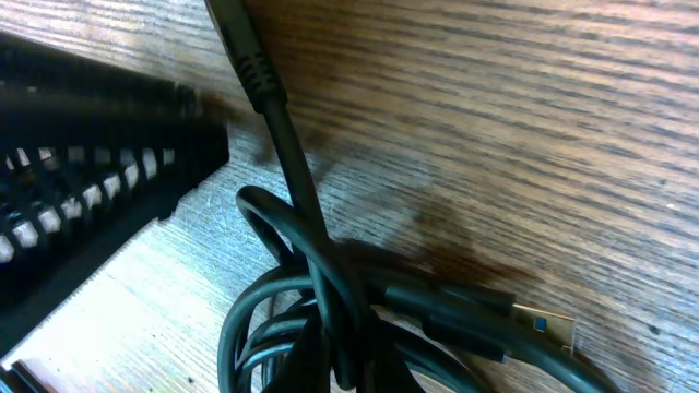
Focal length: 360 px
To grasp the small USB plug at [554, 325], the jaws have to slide right.
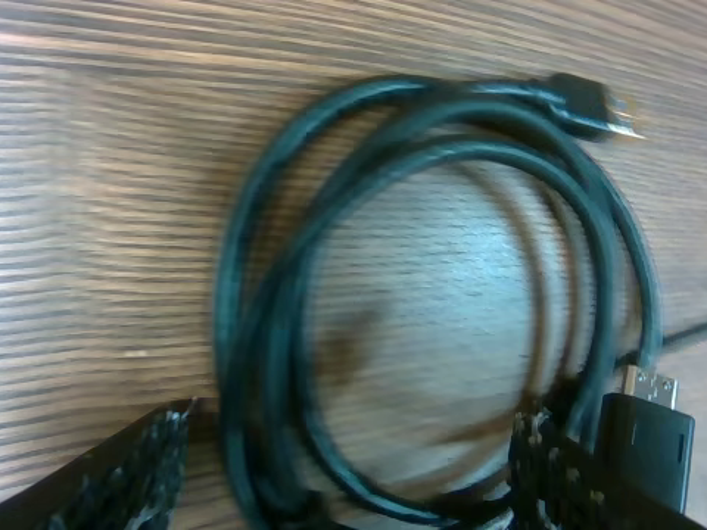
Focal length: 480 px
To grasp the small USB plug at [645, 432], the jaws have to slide right.
